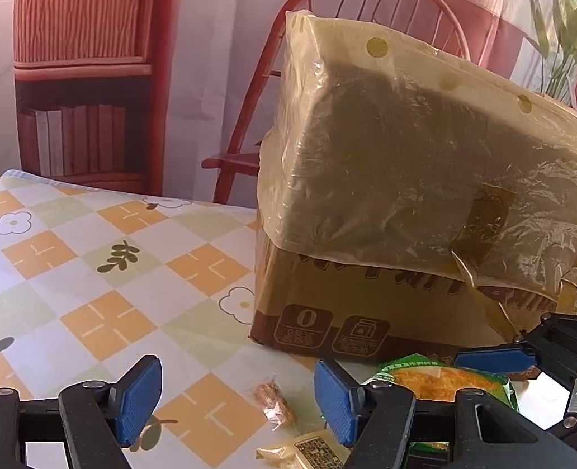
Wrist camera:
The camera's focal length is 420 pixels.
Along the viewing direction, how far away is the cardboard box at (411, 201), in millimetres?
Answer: 232 mm
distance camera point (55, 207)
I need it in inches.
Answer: 15 in
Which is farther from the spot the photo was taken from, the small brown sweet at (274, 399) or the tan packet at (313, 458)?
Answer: The small brown sweet
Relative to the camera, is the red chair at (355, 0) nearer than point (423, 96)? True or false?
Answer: False
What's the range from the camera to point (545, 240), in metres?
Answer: 0.24 m
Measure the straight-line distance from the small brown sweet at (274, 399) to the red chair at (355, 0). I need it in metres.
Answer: 0.54 m
